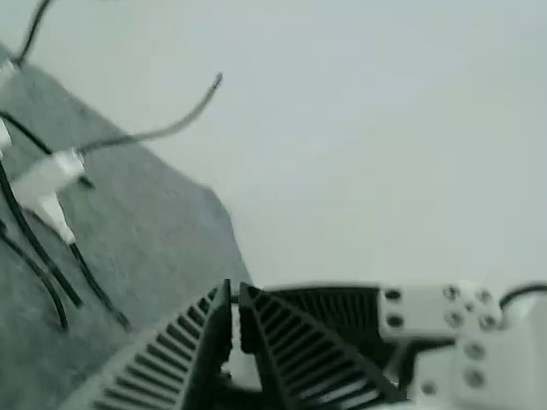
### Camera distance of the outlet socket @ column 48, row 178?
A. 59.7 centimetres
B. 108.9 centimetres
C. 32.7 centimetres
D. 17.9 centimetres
C. 32.7 centimetres

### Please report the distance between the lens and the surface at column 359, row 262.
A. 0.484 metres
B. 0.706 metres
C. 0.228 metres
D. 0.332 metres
B. 0.706 metres

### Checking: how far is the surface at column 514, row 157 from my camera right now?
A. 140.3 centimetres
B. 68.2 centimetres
B. 68.2 centimetres

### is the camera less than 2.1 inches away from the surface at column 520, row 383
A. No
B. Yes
A. No

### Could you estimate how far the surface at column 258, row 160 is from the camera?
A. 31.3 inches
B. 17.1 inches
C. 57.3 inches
A. 31.3 inches

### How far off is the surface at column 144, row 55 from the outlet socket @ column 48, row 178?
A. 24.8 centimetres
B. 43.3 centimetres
A. 24.8 centimetres

